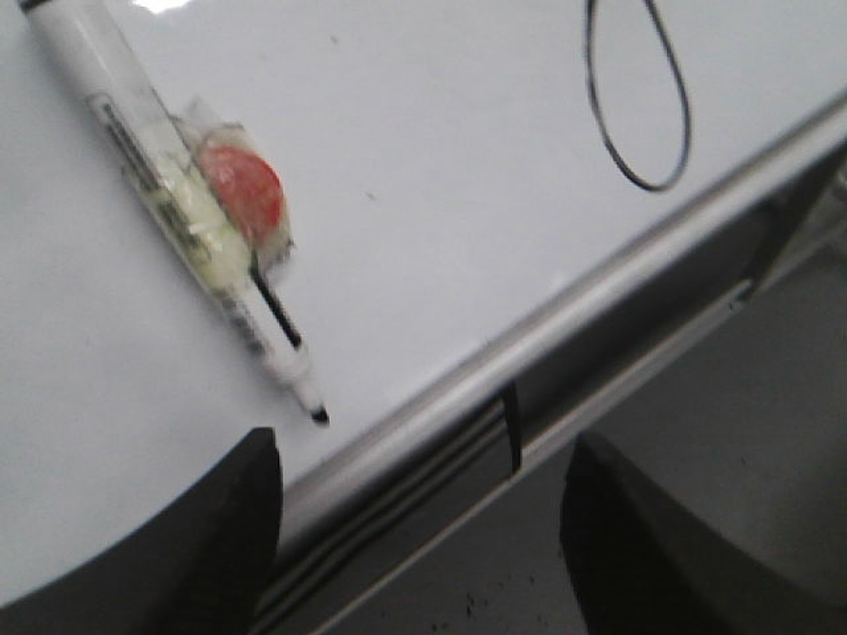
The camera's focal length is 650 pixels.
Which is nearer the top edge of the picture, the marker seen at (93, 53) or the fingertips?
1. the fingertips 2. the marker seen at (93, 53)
2. the marker seen at (93, 53)
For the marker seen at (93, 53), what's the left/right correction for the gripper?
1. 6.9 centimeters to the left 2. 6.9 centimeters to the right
1. 6.9 centimeters to the left
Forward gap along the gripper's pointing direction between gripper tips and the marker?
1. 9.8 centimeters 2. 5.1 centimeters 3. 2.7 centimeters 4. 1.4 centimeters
2. 5.1 centimeters
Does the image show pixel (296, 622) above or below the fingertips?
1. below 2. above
1. below
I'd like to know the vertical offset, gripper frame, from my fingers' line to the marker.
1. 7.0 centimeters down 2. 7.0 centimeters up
2. 7.0 centimeters up
